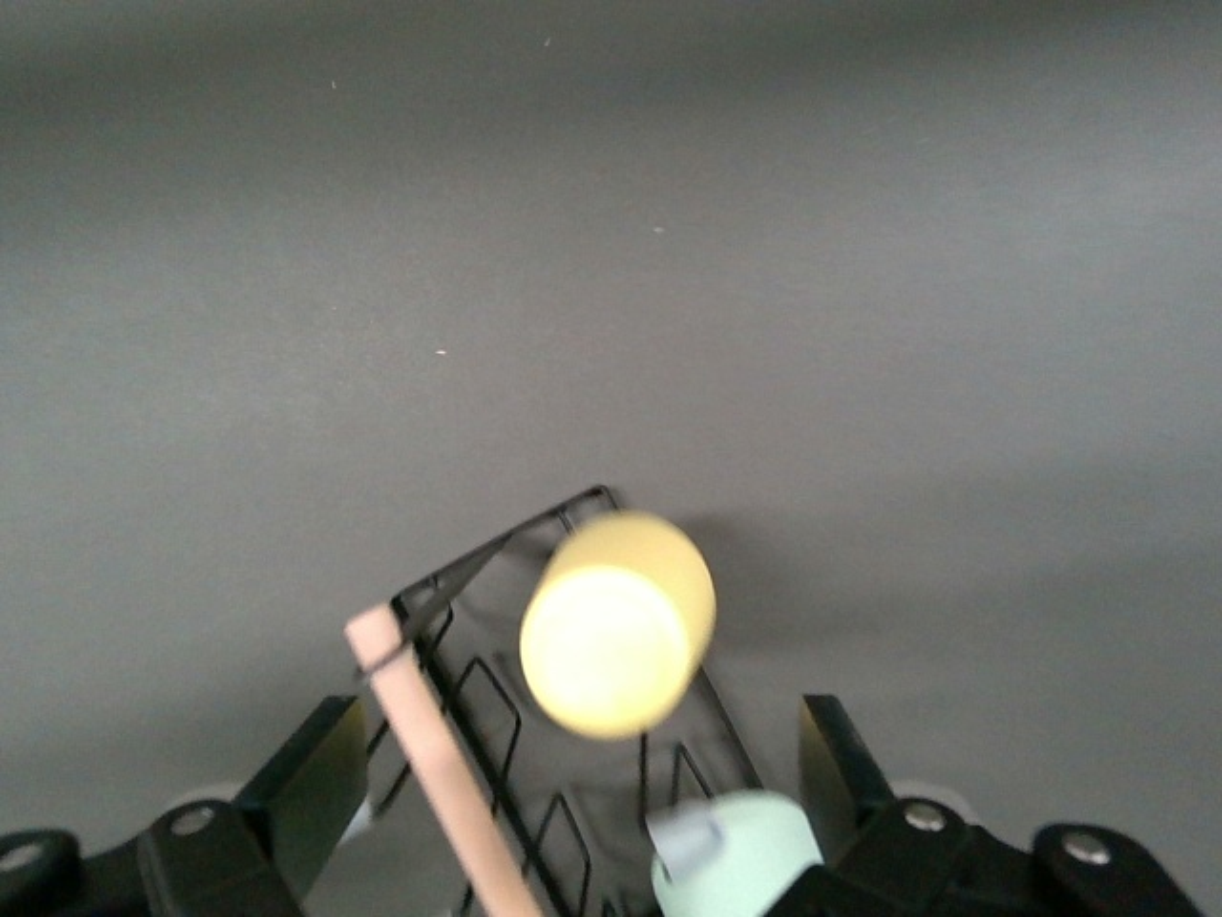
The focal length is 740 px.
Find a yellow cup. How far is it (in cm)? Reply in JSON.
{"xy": [617, 625], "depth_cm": 23.4}
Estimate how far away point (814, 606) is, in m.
0.393
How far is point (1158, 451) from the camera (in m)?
0.380
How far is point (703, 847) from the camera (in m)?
0.250
